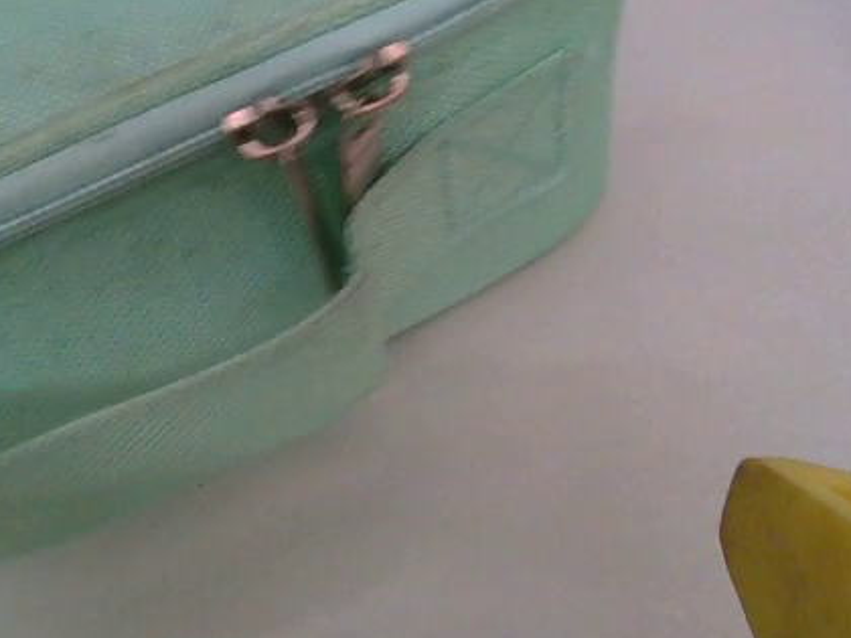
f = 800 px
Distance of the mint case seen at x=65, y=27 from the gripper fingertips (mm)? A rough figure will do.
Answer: 84 mm
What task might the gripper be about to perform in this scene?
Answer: Possibly handling or opening the green case
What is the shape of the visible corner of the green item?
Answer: Rounded
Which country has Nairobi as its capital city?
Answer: Kenya
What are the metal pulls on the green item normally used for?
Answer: Opening and closing the zipper
